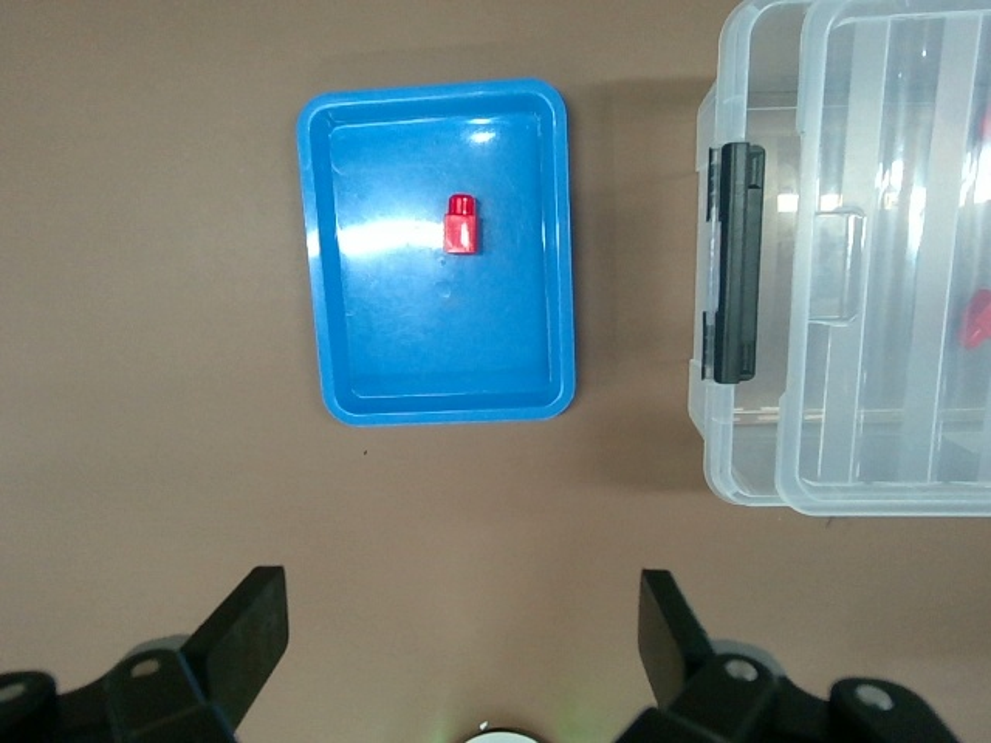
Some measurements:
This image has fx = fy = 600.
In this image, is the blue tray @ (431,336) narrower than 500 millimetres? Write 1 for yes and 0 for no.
1
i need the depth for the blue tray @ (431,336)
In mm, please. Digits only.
643
